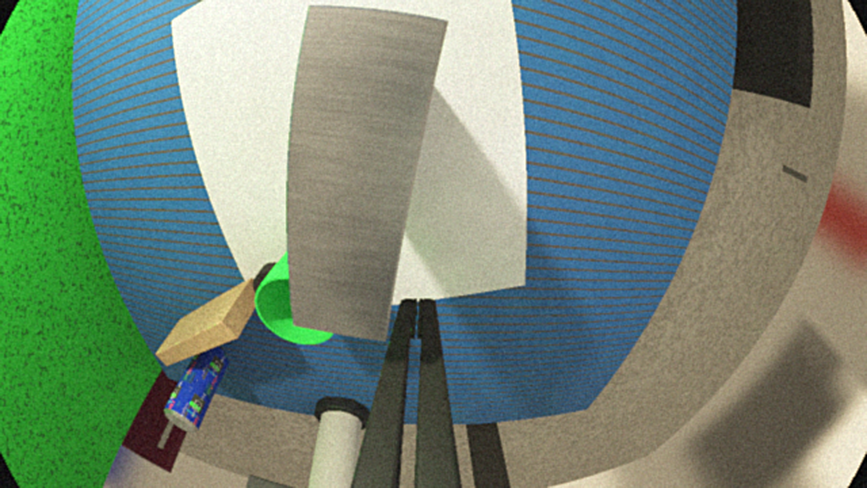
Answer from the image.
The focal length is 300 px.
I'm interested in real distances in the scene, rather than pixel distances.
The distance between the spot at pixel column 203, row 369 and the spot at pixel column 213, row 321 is 14cm.
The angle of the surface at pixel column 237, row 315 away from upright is 0 degrees.
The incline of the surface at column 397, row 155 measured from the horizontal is 0 degrees.
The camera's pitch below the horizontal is 61 degrees.
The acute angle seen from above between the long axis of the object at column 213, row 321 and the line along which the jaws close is 24 degrees.
